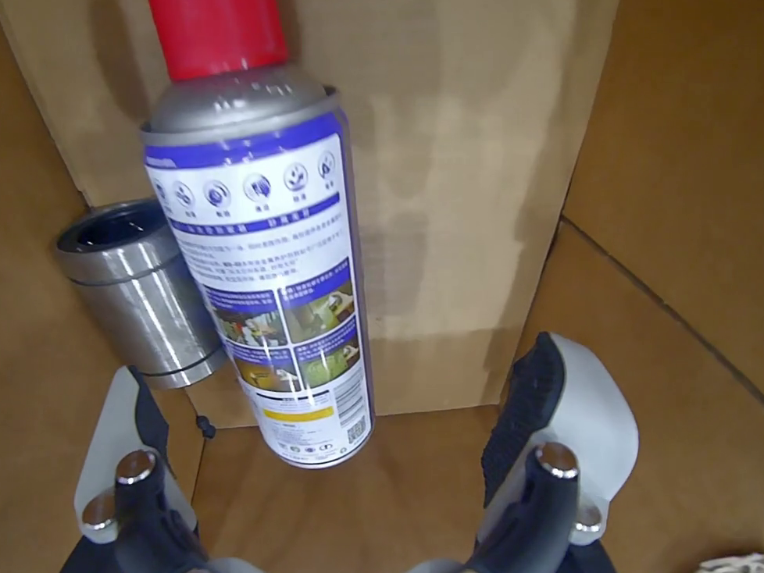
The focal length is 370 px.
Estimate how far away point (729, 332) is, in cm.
10.1
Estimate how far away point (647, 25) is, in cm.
11.0
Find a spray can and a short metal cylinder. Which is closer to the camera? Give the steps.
Spray can: at (258, 259), depth ≈ 10.8 cm
Short metal cylinder: at (137, 295), depth ≈ 13.6 cm
Comparison: 10.8 < 13.6
Closer to the camera: spray can
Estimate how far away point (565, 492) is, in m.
0.070
